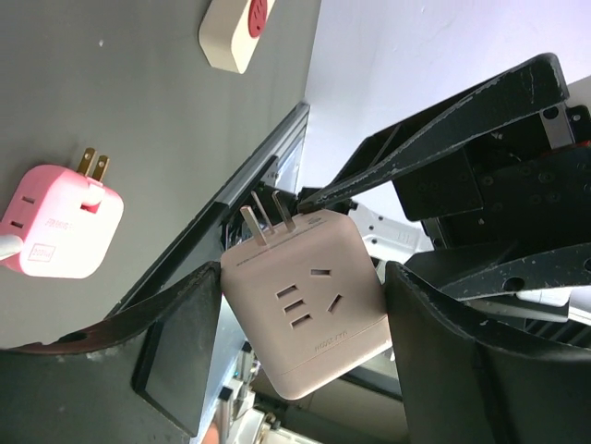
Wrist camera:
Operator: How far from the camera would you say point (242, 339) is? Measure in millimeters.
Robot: 857 mm
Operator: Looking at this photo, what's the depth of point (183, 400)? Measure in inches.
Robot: 3.9 in
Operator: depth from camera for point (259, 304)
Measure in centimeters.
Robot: 12.9 cm
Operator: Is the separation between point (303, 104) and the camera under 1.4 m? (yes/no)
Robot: Yes
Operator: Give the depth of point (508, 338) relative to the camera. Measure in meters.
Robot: 0.071 m
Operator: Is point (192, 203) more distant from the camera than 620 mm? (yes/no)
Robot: No
